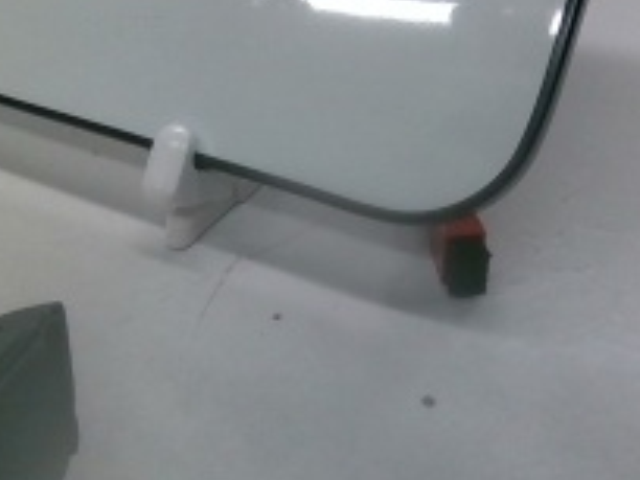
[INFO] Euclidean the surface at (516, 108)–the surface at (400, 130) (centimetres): 3
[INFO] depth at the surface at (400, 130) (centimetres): 17
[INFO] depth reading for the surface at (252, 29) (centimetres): 19
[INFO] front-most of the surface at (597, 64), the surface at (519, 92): surface at (519, 92)
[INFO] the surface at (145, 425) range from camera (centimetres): 16
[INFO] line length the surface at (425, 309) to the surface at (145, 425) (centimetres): 8
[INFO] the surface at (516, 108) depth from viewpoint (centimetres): 16
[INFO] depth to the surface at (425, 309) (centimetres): 18
